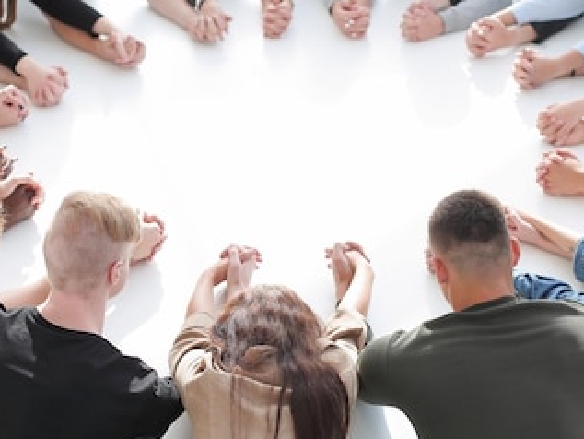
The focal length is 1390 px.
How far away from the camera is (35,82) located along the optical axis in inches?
156

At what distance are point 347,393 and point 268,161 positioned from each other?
46.7 inches

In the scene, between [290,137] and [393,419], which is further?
[290,137]

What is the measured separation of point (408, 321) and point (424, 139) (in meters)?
0.82

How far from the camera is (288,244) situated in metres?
3.41

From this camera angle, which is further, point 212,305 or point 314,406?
point 212,305

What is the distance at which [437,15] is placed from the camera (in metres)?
4.31

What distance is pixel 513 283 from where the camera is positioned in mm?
2864

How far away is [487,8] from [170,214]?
1.44 meters

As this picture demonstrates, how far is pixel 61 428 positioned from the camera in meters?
2.58

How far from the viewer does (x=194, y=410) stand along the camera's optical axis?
8.61 ft

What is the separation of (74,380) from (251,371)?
33cm

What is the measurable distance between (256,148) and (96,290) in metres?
1.14

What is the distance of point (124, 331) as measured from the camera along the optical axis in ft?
10.2

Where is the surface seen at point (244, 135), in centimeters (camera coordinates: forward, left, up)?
(384, 13, 23)

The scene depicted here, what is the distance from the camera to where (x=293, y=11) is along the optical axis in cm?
447

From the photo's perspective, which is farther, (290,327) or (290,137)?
(290,137)

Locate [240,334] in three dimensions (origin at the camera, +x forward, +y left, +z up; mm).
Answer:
(2645, 98, -219)

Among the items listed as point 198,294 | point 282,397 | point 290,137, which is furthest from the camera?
point 290,137

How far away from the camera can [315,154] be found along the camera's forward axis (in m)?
3.75

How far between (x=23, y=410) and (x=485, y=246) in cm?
93

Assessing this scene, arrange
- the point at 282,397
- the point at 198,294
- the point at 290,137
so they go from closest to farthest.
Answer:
the point at 282,397 → the point at 198,294 → the point at 290,137

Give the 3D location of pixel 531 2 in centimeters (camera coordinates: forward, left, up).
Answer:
(428, -74, 67)
